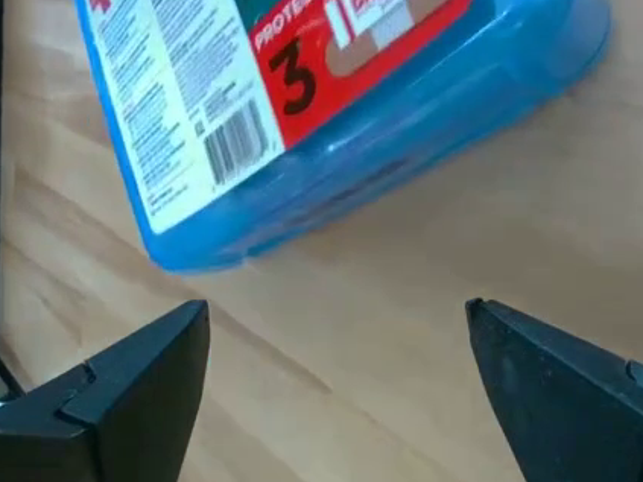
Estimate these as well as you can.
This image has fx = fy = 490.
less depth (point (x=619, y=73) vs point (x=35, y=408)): point (x=35, y=408)
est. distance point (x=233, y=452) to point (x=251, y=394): 4 cm
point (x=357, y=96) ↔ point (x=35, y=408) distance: 9 cm
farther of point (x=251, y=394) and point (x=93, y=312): point (x=93, y=312)
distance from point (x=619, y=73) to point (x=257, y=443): 19 cm
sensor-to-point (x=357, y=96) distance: 12 cm
